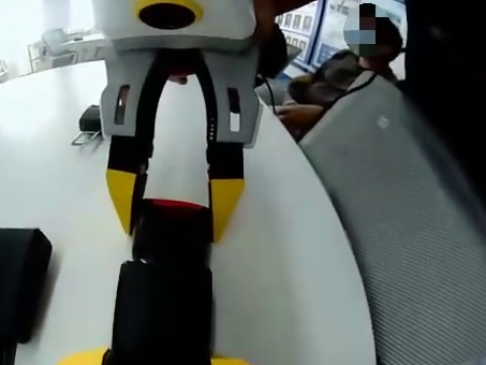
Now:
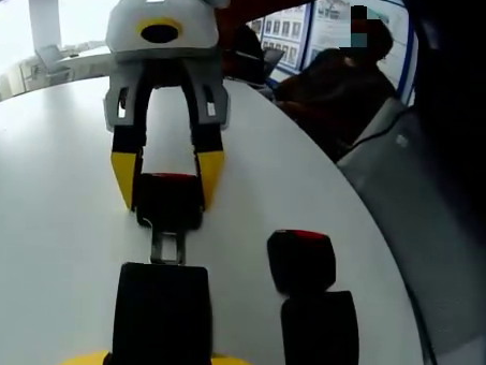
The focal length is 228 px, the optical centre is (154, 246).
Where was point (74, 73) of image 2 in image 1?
[79, 56]
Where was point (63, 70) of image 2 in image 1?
[67, 53]
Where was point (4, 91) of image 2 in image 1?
[12, 72]
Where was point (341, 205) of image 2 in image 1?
[291, 176]
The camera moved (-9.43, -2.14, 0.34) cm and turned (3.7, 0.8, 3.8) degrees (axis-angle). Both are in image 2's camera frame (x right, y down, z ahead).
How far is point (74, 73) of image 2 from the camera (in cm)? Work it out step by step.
Match in image 1: (79, 56)
Lens distortion: too large to triangulate
Depth ≈ 150.0 cm
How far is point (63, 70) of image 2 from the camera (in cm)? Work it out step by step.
Match in image 1: (67, 53)
Lens distortion: too large to triangulate
Depth ≈ 143.1 cm
